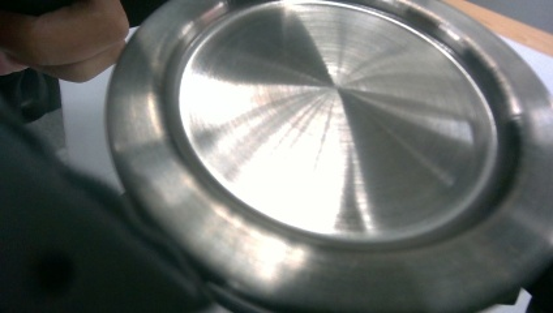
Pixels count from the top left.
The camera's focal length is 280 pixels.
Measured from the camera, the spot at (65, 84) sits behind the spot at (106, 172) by 79 mm.
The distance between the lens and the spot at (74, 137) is 269 mm.
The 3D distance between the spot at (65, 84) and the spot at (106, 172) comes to 157 mm.
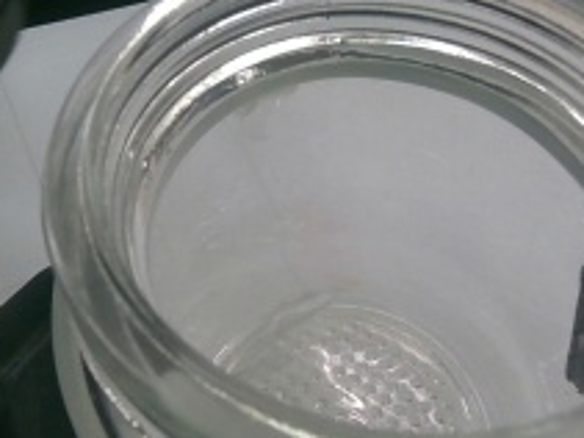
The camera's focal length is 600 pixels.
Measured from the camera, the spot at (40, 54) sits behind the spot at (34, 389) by 355 mm.
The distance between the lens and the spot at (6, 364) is 65 mm.
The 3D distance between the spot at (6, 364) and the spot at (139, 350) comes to 15 mm.
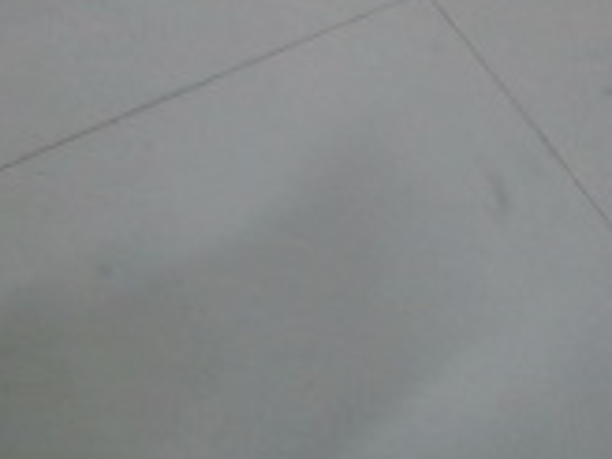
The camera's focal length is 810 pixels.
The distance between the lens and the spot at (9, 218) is 129 mm.
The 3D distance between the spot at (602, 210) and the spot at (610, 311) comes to 22 mm.
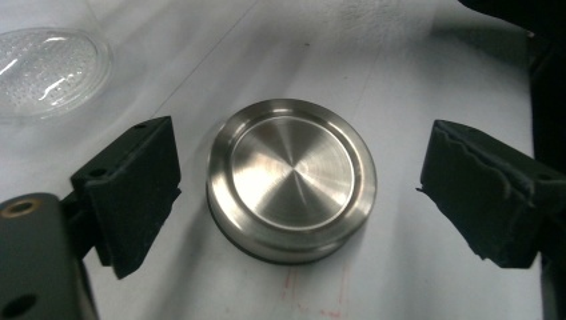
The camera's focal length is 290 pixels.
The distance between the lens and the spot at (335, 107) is 167 mm.
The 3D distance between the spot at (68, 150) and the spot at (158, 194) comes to 78 mm.
